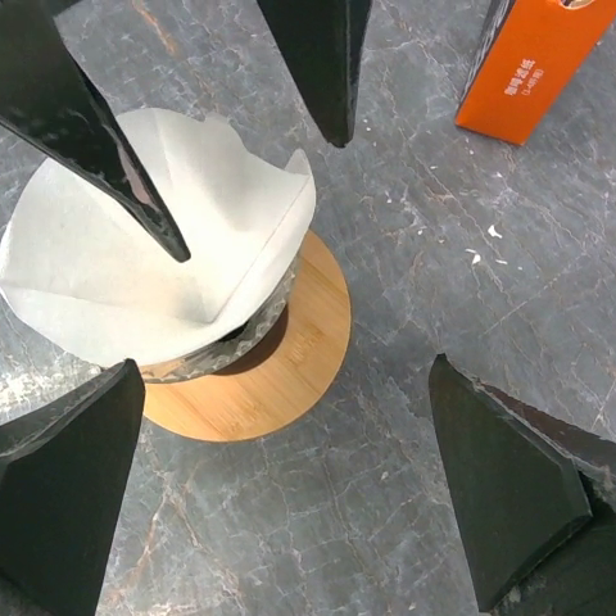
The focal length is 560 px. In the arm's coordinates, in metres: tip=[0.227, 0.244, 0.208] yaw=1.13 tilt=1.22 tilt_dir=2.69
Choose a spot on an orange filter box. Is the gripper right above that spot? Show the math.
Orange filter box: pixel (540, 32)
Spot straight below the gripper: (279, 423)
Offset right in the picture ≈ 0.145 m
Offset up in the picture ≈ 0.217 m
Picture right, in the arm's axes = (cos(yaw), sin(yaw)) = (cos(1.13), sin(1.13)) = (0.427, 0.904)
Picture up, in the arm's axes = (-sin(yaw), cos(yaw)) = (-0.904, 0.427)
Move = offset right × picture right + offset up × picture up = 0.145 × (0.427, 0.904) + 0.217 × (-0.904, 0.427) = (-0.134, 0.224) m
Target = tip + move = (0.227, 0.244) + (-0.134, 0.224) = (0.093, 0.468) m
Length of the move = √((-0.134)² + 0.224²) = 0.261 m
Lined up (within 0.02 m)? 0.261 ≥ 0.02, so no
